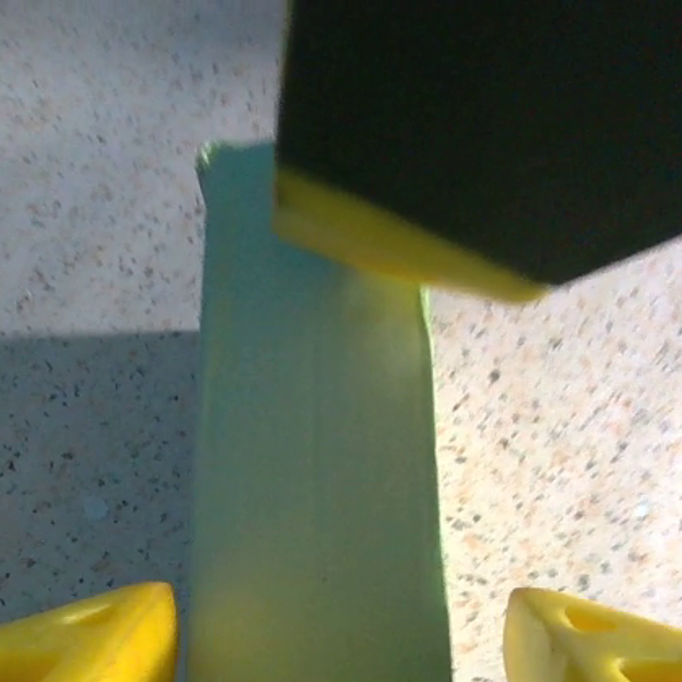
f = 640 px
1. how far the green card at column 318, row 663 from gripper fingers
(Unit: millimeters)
8 mm
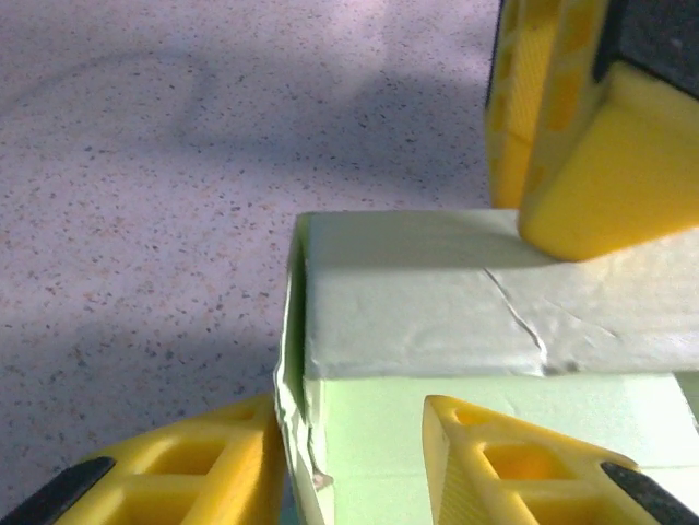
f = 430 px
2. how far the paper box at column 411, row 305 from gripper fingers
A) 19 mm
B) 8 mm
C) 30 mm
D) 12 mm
C
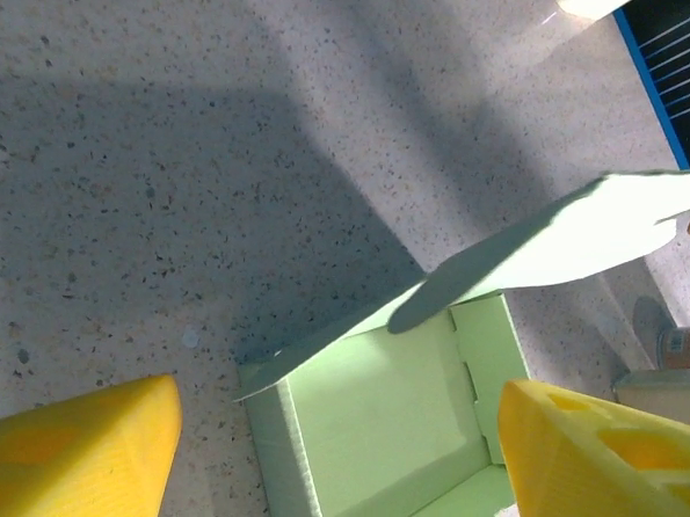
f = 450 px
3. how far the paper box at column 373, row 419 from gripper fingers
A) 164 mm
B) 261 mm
A
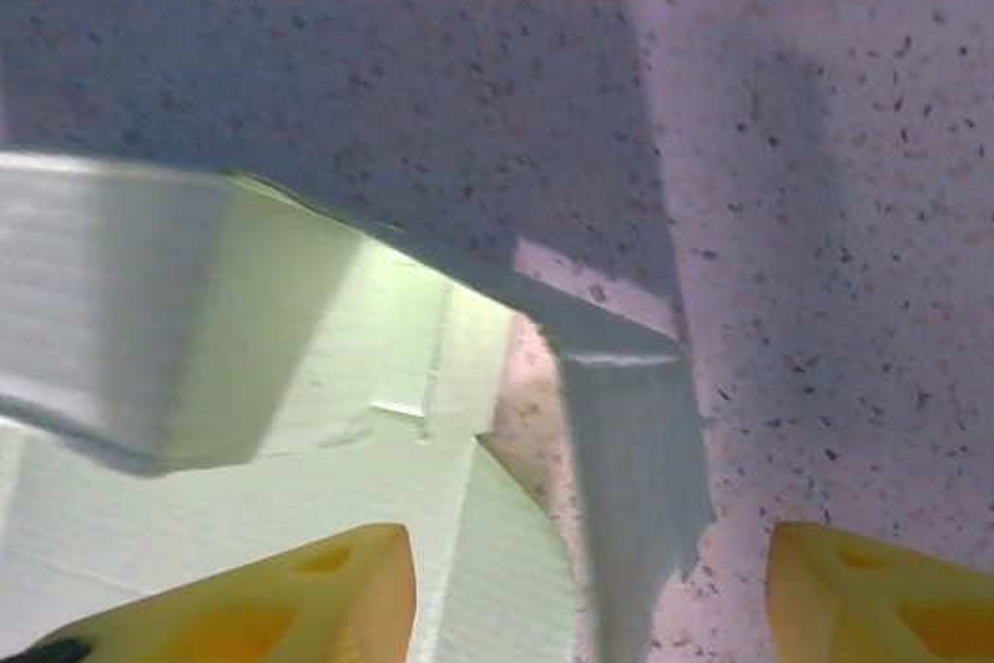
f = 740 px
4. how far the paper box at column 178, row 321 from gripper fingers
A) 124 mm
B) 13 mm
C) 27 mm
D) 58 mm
D
